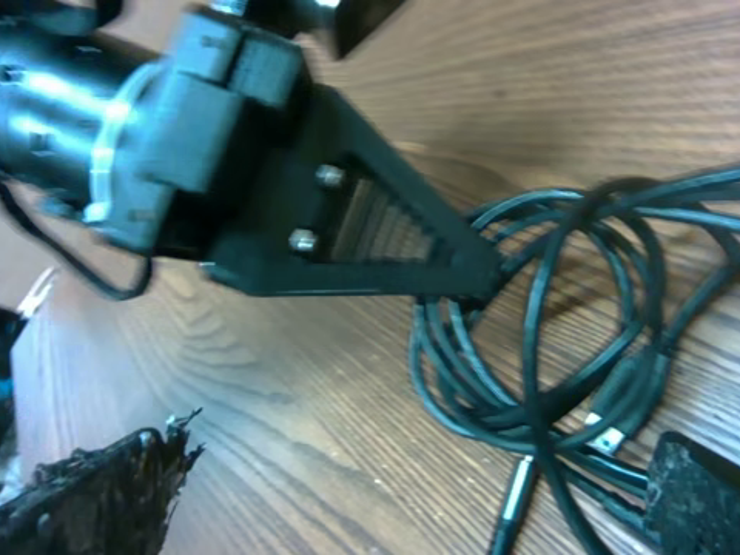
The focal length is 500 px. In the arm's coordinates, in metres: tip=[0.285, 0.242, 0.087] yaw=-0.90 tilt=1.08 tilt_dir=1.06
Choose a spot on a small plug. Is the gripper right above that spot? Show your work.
Small plug: at (605, 441)
Spot straight below the gripper: (593, 503)
Gap right in the image ≈ 0.008 m
Gap up in the image ≈ 0.018 m
Image right, in the arm's axes = (cos(yaw), sin(yaw)) = (cos(-0.90), sin(-0.90)) = (0.622, -0.783)
Image up, in the arm's axes = (-sin(yaw), cos(yaw)) = (0.783, 0.622)
Move = gap right × image right + gap up × image up = 0.008 × (0.622, -0.783) + 0.018 × (0.783, 0.622) = (0.019, 0.005) m
Goal = tip + move = (0.285, 0.242) + (0.019, 0.005) = (0.304, 0.247) m
Distance to move = √(0.019² + 0.005²) = 0.01965 m
Lined up (within 0.02 m)? 0.01965 < 0.02, so yes
